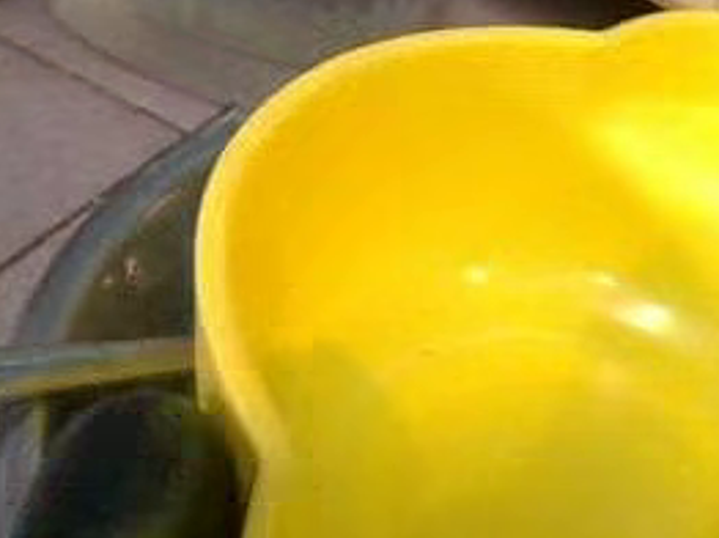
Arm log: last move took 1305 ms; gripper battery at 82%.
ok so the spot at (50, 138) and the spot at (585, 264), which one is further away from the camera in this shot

The spot at (50, 138)

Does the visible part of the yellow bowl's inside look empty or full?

Empty

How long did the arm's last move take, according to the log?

The last move took 1305 ms.

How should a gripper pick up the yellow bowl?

Pinch its rim gently and keep it level while lifting.

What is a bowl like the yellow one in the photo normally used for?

Holding or serving food

